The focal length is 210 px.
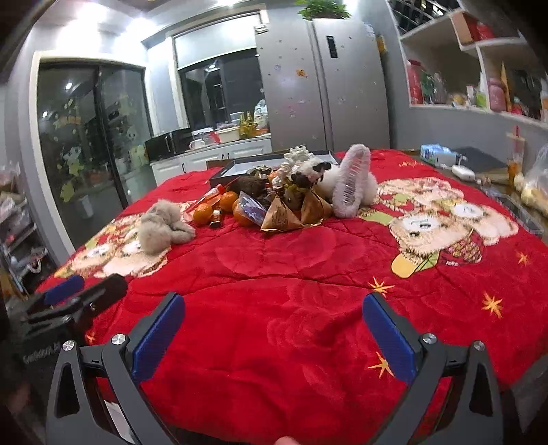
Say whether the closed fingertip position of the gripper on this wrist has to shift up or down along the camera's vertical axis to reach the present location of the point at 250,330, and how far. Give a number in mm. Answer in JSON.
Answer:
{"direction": "down", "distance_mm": 40}

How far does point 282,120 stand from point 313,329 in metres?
1.460

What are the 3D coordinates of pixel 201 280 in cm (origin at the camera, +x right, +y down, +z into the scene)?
(-7.8, 5.3, 21.7)

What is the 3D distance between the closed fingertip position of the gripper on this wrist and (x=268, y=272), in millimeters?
86

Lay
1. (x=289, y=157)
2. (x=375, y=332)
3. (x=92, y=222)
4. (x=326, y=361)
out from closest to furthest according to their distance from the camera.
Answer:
(x=375, y=332) < (x=326, y=361) < (x=289, y=157) < (x=92, y=222)

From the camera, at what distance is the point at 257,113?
5.882 feet

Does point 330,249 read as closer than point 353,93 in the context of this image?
Yes

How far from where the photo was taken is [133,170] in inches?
70.85

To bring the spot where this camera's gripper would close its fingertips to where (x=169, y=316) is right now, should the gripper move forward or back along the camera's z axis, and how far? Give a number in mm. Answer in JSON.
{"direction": "back", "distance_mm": 40}

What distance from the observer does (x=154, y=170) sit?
77.81 inches

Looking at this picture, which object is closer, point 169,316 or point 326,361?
point 169,316

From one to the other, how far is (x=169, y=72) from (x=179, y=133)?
2.941ft

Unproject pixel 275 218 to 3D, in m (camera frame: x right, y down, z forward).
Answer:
(0.002, -0.017, 0.273)

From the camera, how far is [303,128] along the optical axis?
134.4 centimetres

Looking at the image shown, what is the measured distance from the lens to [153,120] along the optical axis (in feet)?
6.477

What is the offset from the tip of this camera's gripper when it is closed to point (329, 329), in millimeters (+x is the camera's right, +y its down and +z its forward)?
(40, 35, 11)

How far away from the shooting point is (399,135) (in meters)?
1.209

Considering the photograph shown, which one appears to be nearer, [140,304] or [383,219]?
[140,304]

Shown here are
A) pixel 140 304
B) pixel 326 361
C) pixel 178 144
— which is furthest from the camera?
pixel 178 144

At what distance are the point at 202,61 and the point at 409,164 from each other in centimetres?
242.2

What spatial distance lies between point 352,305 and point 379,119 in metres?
1.558

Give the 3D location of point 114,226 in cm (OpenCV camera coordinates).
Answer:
(-39.9, -1.6, 42.3)

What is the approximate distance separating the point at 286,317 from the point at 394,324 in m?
0.100

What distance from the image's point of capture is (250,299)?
184 mm

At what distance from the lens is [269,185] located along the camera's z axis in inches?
12.96

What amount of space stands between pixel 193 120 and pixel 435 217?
257.4 centimetres

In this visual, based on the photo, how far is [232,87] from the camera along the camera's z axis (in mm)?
1892
